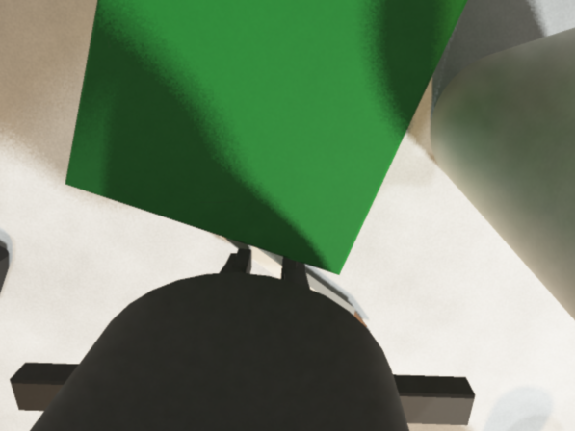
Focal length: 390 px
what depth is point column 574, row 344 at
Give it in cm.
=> 16.4 cm
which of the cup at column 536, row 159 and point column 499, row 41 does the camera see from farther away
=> Point column 499, row 41
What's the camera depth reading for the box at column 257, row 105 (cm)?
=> 7.4 cm
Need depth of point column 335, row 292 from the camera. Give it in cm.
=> 15.6 cm
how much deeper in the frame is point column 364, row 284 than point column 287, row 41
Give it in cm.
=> 8.4 cm
